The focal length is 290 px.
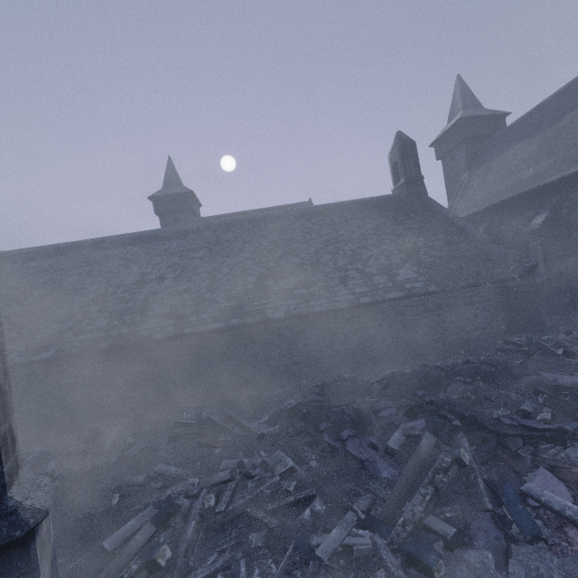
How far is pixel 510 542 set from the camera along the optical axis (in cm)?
383

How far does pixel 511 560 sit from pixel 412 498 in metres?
1.25

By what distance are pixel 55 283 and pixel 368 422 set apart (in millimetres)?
16337

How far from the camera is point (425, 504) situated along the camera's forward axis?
166 inches

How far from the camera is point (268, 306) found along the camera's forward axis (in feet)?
40.3

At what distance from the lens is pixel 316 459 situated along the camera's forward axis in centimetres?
623

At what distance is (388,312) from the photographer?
1231cm

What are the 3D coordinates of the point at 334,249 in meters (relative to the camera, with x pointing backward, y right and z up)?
(-14.98, 2.36, 2.04)

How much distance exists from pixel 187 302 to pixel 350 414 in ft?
28.4

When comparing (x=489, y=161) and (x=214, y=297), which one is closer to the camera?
(x=214, y=297)

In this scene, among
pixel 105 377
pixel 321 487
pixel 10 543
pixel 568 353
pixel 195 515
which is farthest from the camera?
pixel 105 377

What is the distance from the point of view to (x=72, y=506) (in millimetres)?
5840

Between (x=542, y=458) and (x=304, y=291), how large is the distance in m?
9.07

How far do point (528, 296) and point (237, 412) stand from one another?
12.9 metres

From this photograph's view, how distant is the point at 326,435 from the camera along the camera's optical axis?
6418 millimetres

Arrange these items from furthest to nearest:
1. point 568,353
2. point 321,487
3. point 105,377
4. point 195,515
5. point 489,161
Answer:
point 489,161 → point 105,377 → point 568,353 → point 321,487 → point 195,515

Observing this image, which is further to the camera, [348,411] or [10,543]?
[348,411]

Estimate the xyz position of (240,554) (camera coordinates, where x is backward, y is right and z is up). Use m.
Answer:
(-4.12, -0.69, -3.80)

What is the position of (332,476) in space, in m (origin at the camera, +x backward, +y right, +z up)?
(-5.02, 0.76, -3.25)

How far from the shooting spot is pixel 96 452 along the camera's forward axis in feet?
26.0

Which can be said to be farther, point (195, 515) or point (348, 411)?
point (348, 411)

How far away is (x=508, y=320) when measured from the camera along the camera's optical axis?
12742 mm

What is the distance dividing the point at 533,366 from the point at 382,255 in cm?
750
